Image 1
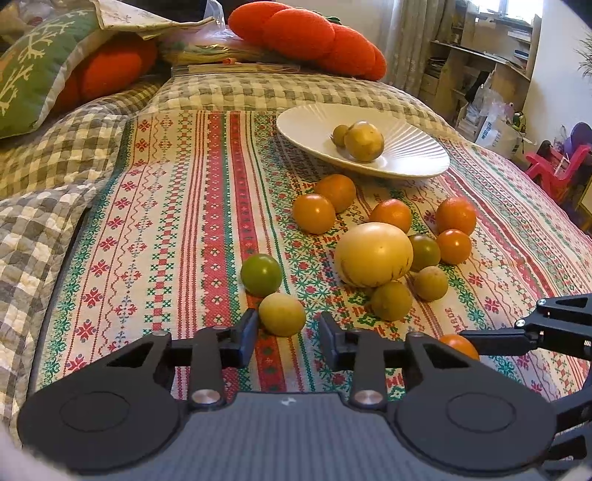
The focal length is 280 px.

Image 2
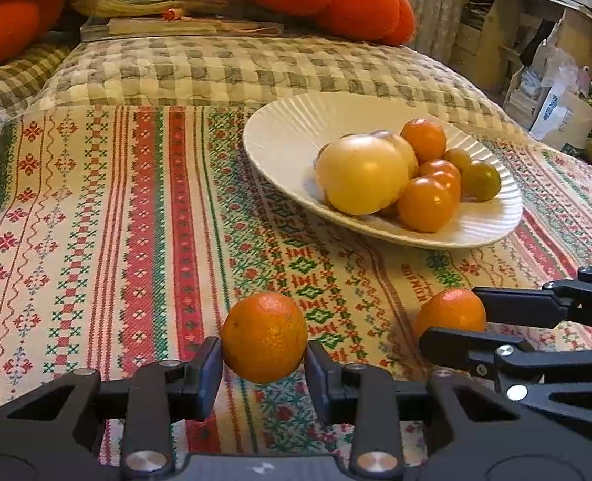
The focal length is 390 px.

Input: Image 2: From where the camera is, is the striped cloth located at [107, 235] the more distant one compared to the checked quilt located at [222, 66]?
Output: no
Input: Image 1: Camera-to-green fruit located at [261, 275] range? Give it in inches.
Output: 6.8
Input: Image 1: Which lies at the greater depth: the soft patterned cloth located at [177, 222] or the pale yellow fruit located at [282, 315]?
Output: soft patterned cloth
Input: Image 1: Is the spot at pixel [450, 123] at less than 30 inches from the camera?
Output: no
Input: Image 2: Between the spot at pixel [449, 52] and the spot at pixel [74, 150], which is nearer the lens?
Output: spot at pixel [74, 150]
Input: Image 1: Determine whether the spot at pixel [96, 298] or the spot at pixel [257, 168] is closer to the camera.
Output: spot at pixel [96, 298]
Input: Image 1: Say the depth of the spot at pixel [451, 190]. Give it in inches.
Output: 12.7
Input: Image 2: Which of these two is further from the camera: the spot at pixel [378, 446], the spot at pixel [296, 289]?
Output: spot at pixel [296, 289]
